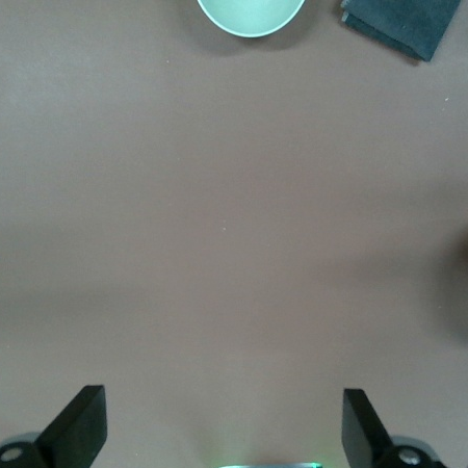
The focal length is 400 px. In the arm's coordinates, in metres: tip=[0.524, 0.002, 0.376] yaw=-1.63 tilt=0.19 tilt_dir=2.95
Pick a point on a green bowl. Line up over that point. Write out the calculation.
Green bowl: pixel (243, 18)
Going straight down, the gripper lands at: (250, 210)
Offset right in the picture ≈ -0.002 m
Offset up in the picture ≈ 0.220 m
Picture right, in the arm's axes = (cos(yaw), sin(yaw)) = (cos(-1.63), sin(-1.63)) = (-0.059, -0.998)
Picture up, in the arm's axes = (-sin(yaw), cos(yaw)) = (0.998, -0.059)
Move = offset right × picture right + offset up × picture up = -0.002 × (-0.059, -0.998) + 0.220 × (0.998, -0.059) = (0.220, -0.011) m
New position = tip + move = (0.524, 0.002) + (0.220, -0.011) = (0.744, -0.009) m
Distance to move = √(0.220² + (-0.011)²) = 0.220 m
Lined up already (within 0.02 m)? 0.220 ≥ 0.02, so no
